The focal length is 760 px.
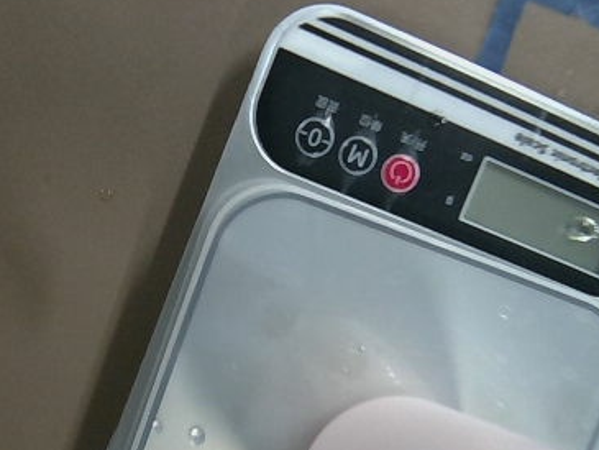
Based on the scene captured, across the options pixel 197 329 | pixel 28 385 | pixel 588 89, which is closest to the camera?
pixel 197 329

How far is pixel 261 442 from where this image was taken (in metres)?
0.23

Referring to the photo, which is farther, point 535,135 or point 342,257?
point 535,135

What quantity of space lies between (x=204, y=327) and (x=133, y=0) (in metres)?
0.11

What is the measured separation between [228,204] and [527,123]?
9.9 cm

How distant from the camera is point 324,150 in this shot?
0.775 feet

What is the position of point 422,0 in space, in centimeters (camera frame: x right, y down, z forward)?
(4.0, -7.3, 26.0)

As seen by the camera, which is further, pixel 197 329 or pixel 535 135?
pixel 535 135

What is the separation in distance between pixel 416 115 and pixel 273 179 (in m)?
0.05

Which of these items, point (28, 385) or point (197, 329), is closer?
point (197, 329)

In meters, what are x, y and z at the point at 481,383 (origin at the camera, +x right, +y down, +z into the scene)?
(0.056, 0.049, 0.235)

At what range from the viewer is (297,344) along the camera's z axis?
0.23 metres

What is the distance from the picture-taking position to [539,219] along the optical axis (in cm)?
25.0

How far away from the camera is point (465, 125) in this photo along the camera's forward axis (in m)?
0.24

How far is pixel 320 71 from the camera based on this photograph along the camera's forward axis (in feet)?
0.77

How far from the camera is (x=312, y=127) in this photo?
23.5cm

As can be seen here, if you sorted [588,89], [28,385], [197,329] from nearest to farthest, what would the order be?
[197,329] < [28,385] < [588,89]

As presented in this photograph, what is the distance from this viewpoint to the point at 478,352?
0.23m

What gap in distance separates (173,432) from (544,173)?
141 millimetres

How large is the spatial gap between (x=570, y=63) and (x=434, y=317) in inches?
4.14

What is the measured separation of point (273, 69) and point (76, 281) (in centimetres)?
9.3

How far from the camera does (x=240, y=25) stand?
0.821 feet

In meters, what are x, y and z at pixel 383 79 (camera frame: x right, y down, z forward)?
(0.025, -0.044, 0.238)
